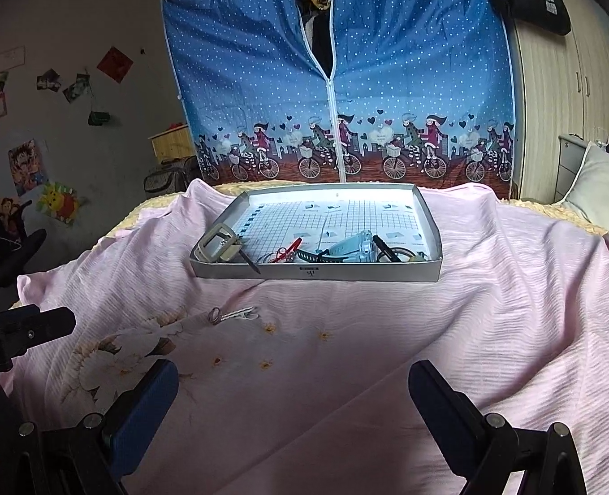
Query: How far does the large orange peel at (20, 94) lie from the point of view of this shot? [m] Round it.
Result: I don't see a large orange peel.
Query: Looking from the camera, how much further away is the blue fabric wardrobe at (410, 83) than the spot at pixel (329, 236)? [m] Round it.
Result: 0.43 m
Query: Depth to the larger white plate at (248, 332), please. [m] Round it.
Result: I'd need a view that shows the larger white plate, and this one doesn't.
